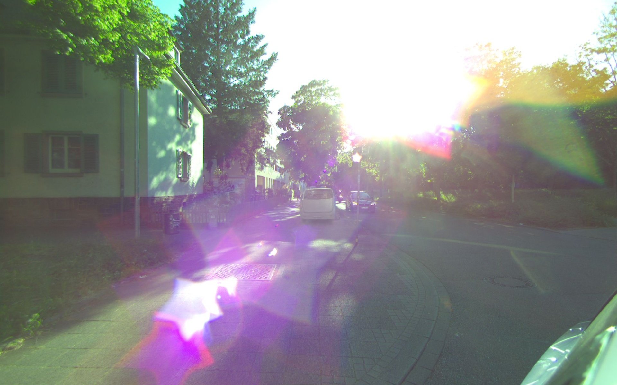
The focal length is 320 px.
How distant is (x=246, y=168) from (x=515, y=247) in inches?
1257

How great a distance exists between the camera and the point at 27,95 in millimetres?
11295

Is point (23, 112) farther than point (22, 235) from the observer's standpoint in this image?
Yes

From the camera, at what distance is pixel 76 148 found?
11.7 meters

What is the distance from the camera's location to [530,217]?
13823 mm

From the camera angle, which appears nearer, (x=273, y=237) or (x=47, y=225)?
(x=273, y=237)

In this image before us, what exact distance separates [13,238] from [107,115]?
482 centimetres

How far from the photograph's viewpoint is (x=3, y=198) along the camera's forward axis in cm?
1119

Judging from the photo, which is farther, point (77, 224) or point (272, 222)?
point (272, 222)

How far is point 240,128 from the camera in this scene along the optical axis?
39051mm

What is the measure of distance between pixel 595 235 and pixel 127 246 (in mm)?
13982

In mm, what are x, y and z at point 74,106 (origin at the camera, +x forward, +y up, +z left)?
(11482, 2859, 8274)

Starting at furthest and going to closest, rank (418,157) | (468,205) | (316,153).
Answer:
(418,157)
(316,153)
(468,205)

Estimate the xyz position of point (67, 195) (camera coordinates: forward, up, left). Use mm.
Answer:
(11455, -247, 8495)

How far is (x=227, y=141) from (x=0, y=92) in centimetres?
2094

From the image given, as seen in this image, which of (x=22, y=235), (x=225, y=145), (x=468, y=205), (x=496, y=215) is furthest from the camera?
(x=225, y=145)

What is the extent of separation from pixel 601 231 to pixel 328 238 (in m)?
9.66

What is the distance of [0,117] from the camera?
36.7 feet

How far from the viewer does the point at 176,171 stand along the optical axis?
15.4 metres

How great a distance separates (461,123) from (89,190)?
74.2ft

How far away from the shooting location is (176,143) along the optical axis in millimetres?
15515

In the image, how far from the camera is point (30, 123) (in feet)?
37.1

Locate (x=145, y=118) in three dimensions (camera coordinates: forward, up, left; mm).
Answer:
(11765, 2507, 5875)
